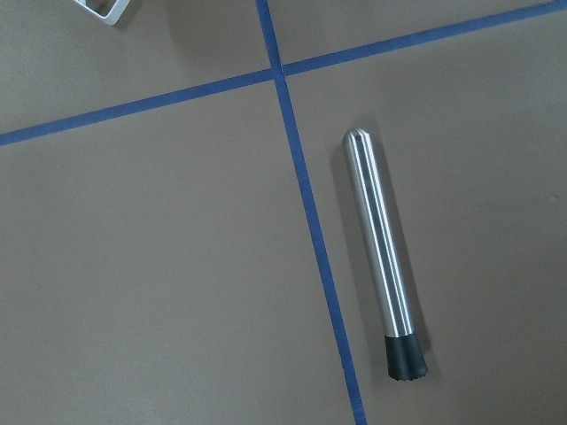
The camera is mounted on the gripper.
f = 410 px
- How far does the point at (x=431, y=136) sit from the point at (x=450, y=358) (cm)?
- 19.1 cm
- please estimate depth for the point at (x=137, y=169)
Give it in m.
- 0.353 m
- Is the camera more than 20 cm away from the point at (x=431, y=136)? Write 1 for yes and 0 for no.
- 1
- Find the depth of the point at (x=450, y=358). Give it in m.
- 0.355 m
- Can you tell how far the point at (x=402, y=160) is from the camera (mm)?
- 351 mm
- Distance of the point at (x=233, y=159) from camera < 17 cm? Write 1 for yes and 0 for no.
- 0
